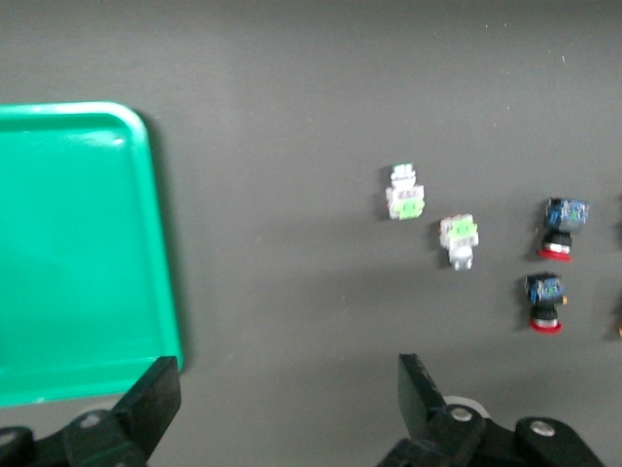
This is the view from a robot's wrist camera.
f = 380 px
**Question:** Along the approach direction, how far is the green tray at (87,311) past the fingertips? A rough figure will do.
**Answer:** About 11 in.

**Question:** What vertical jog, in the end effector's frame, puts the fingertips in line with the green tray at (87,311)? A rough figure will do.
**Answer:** It's 2 in down.

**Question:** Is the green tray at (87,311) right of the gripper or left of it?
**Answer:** Left, as far as I can tell.

